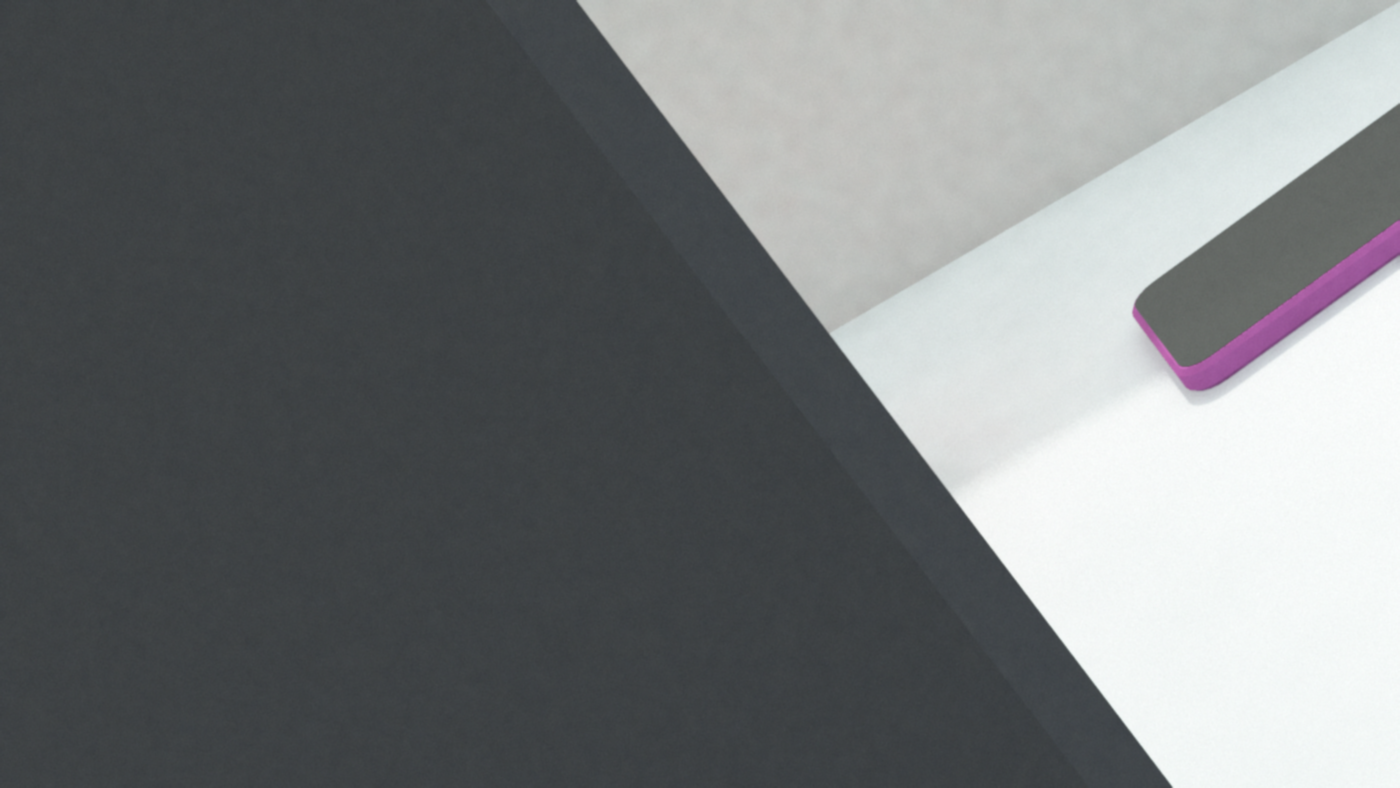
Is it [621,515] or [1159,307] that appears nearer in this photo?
[621,515]

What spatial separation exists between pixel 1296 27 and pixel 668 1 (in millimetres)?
189

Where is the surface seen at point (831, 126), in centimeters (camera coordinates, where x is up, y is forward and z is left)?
(8.2, 138.1, -4.0)

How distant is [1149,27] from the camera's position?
1352 mm

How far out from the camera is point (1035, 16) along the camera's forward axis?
135.5 cm

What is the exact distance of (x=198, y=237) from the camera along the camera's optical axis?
0.66 m

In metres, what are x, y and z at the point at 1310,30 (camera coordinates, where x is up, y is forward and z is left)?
(0.109, 1.346, -0.183)

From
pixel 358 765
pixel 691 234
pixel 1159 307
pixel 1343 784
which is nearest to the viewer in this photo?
pixel 691 234

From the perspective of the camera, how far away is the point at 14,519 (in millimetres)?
697

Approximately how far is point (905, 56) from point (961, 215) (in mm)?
56

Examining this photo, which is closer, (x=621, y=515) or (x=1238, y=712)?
(x=621, y=515)

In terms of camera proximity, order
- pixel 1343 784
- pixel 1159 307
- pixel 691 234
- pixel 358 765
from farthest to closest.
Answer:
pixel 1159 307 → pixel 1343 784 → pixel 358 765 → pixel 691 234

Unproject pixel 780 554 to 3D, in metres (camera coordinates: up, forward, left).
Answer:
(-0.024, 0.663, -0.012)

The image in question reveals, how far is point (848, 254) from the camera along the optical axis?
140.1 centimetres

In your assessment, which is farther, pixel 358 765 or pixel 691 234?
pixel 358 765

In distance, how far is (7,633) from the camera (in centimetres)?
71.1

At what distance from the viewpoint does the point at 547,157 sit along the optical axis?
2.085 ft

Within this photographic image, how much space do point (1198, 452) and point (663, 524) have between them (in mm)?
523

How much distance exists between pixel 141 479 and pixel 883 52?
0.70 metres

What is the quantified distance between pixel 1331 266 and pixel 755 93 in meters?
0.25

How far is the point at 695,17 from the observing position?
4.493 ft

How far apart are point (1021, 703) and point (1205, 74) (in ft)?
2.34

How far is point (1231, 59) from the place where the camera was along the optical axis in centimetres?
135.4
